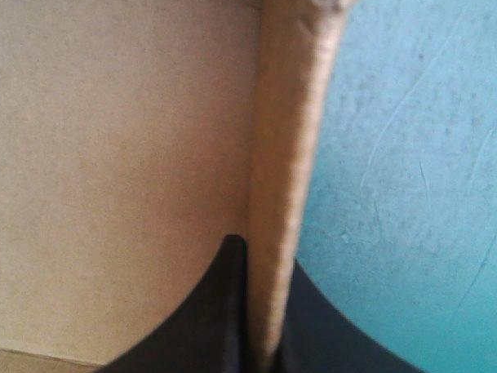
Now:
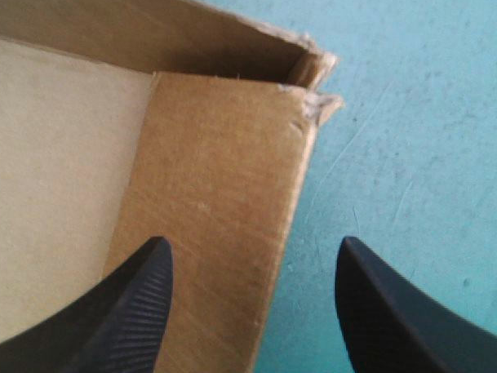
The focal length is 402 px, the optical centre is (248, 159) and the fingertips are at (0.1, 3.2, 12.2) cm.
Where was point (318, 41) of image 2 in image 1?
out of view
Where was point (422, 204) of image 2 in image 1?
out of view
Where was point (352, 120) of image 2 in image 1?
[417, 57]
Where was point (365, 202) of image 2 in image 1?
[434, 156]
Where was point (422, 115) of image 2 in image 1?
out of view
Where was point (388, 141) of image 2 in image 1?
[463, 80]
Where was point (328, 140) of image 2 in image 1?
[388, 83]
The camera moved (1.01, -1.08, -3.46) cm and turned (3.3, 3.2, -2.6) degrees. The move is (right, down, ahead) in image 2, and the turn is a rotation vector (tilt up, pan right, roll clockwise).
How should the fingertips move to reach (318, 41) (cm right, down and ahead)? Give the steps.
Same point in image 1: out of view, so can't triangulate
Depth ≈ 22.5 cm
Right of the camera = (x - centre x) * depth / focal length = (318 - 248) * 22.5 / 402 = 3.9 cm
Down from the camera = (y - centre y) * depth / focal length = (41 - 159) * 22.5 / 402 = -6.6 cm
From the fingertips = (right, down, depth) - fingertips = (3.9, -6.6, 22.5) - (0.1, 3.2, 12.2) = (3.8, -9.8, 10.3) cm
Would the fingertips close on that exact spot? no
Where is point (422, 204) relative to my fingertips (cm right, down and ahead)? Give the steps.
Same point in image 1: out of view, so can't triangulate
Depth ≈ 23.2 cm
Right of the camera = (x - centre x) * depth / focal length = (422 - 248) * 23.2 / 402 = 10.0 cm
Down from the camera = (y - centre y) * depth / focal length = (204 - 159) * 23.2 / 402 = 2.6 cm
From the fingertips = (right, down, depth) - fingertips = (10.0, 2.6, 23.2) - (0.1, 3.2, 12.2) = (9.9, -0.6, 11.0) cm
Would the fingertips close on that exact spot? no
